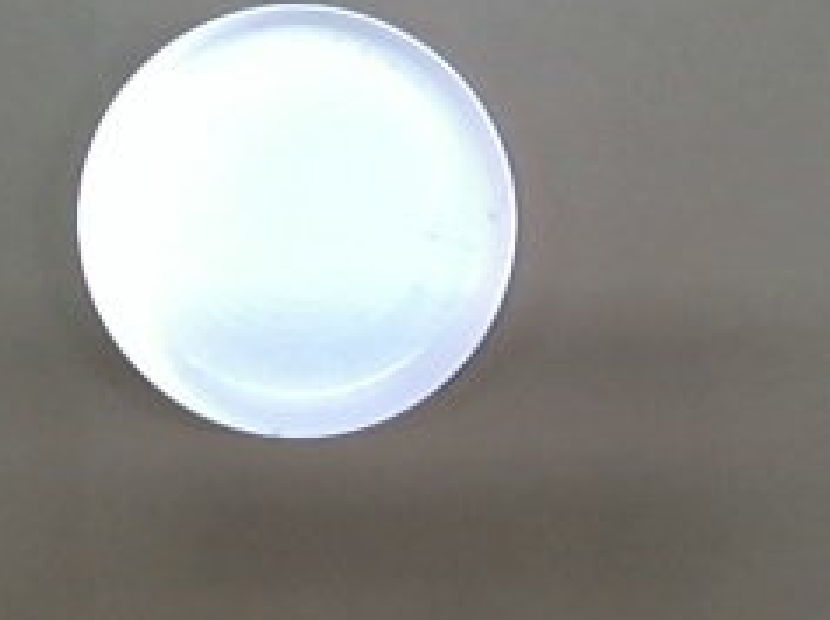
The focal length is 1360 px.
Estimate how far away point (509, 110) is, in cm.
58.8
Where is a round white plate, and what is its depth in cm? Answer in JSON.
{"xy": [292, 187], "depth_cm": 58.8}
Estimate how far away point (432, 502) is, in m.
0.61
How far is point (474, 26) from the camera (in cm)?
58.2
